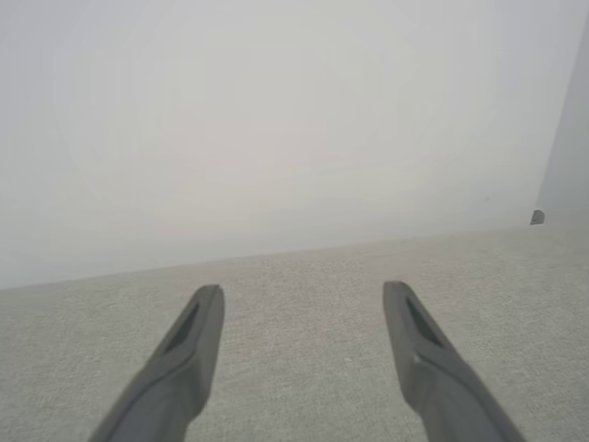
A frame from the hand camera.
Q1. Check which of the surface at <463, 164> and the surface at <28, 227> is farther from the camera. Use a full sentence.
A1. Depth comparison of the surface at <463, 164> and the surface at <28, 227>: the farther is the surface at <463, 164>.

Q2. Check which of the surface at <556, 281> and the surface at <555, 145> is farther from the camera. Use a full sentence.
A2. Depth comparison of the surface at <556, 281> and the surface at <555, 145>: the farther is the surface at <555, 145>.

Q3. Check which of the surface at <47, 95> and the surface at <273, 193> is farther from the camera. Use a full sentence.
A3. Depth comparison of the surface at <47, 95> and the surface at <273, 193>: the farther is the surface at <273, 193>.

Q4. Distance of the surface at <463, 164> relative to the surface at <28, 227>? Use cm. Round it. Use a full sentence.
A4. A straight line from the surface at <28, 227> to the surface at <463, 164> would be 65 cm long.

Q5. What's the length of the vector from the surface at <556, 281> to the surface at <273, 193>? Use cm. Round it. Use a full sentence.
A5. distance from the surface at <556, 281> to the surface at <273, 193> is roughly 38 cm

